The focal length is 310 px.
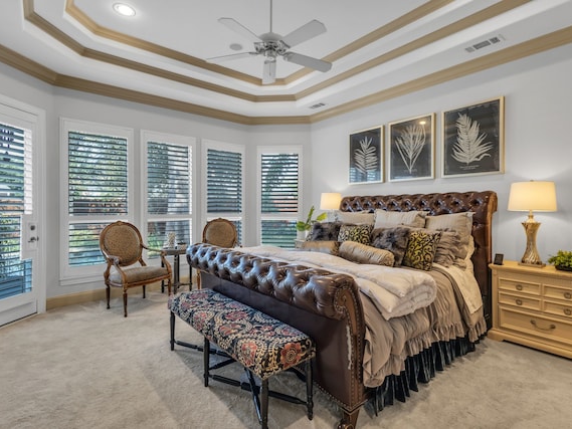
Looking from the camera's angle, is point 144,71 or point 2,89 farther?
point 144,71

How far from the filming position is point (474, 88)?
3.71 metres

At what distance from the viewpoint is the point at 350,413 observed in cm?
184

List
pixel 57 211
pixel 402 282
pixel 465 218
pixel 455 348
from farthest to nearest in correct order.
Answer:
pixel 57 211 > pixel 465 218 > pixel 455 348 > pixel 402 282

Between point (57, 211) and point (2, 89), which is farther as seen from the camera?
point (57, 211)

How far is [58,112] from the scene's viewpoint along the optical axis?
4.22m

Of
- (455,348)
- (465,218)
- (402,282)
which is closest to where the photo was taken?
(402,282)

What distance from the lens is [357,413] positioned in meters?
1.87

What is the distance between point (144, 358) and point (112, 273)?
179 centimetres

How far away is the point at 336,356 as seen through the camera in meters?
1.90

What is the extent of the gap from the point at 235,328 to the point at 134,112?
4067 millimetres

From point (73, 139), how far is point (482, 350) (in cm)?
547

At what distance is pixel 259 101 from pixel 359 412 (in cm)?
477

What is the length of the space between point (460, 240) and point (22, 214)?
4.94m

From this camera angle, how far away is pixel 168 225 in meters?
5.14

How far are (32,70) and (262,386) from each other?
14.6ft

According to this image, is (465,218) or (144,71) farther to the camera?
(144,71)

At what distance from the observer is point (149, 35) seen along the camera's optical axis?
3.75 m

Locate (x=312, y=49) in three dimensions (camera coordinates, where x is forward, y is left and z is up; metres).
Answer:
(3.99, -0.33, 2.10)

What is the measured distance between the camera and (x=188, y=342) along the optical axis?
313 cm

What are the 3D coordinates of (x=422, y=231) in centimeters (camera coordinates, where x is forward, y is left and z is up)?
(314, -137, -17)

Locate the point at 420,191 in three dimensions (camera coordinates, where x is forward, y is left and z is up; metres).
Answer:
(4.22, -1.82, 0.31)

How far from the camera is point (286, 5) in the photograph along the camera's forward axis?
3.16 m
